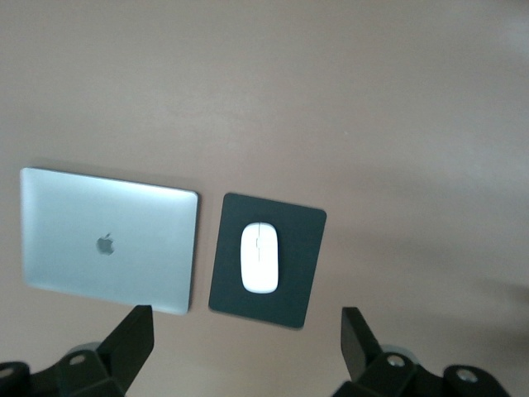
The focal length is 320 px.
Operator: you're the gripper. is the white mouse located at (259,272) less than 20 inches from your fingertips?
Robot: Yes
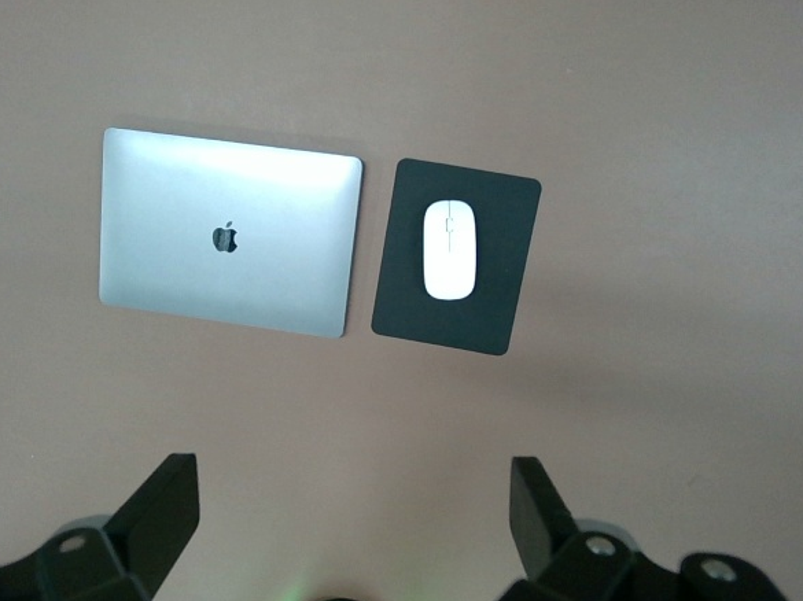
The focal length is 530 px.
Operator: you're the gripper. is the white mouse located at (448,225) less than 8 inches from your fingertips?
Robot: No
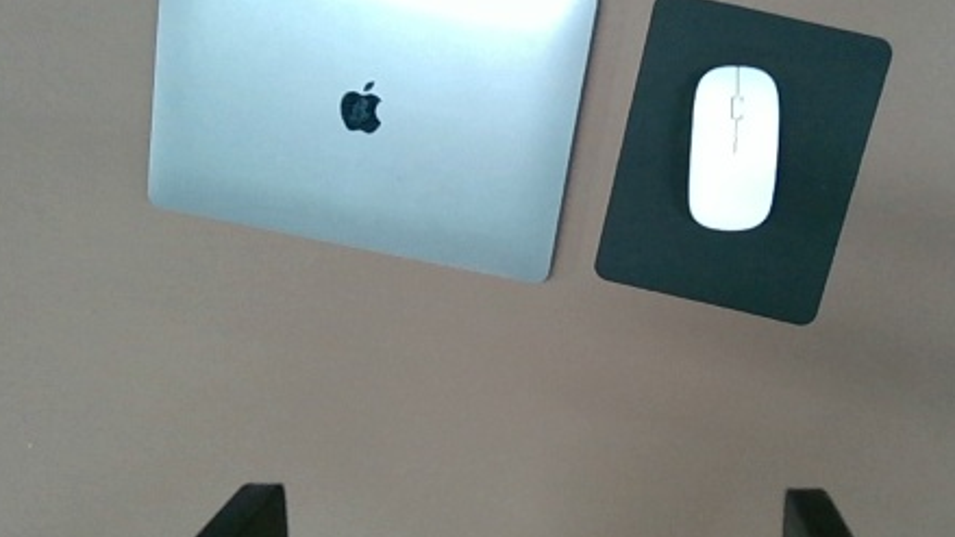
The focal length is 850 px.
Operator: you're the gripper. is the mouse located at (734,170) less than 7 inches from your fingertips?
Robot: No
